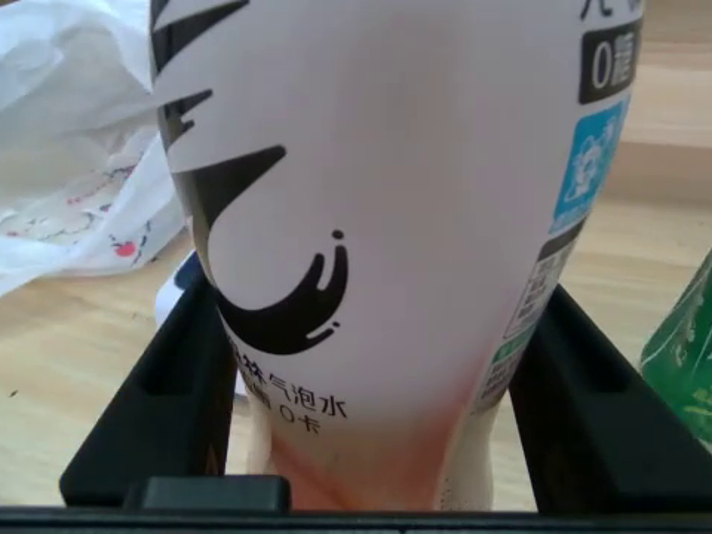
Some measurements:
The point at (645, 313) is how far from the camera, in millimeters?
326 millimeters from the camera.
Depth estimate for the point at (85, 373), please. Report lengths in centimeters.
Close to 29.3 centimeters.
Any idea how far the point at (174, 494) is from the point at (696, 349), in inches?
Looks like 9.4 inches.
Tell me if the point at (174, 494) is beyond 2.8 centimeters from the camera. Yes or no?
Yes.
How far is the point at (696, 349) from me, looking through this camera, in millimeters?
About 223 millimeters from the camera.
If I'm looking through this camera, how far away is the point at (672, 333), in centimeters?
Around 24.0 centimeters.
